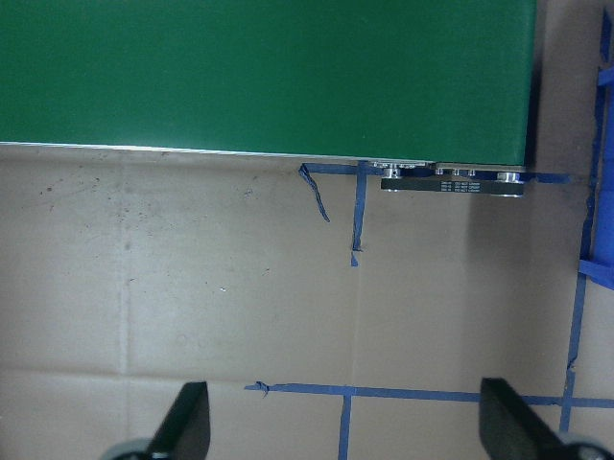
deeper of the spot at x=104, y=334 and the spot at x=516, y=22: The spot at x=104, y=334
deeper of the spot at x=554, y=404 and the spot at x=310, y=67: The spot at x=554, y=404
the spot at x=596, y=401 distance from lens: 482 millimeters
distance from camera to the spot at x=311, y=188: 467 millimeters
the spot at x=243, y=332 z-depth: 484 millimeters
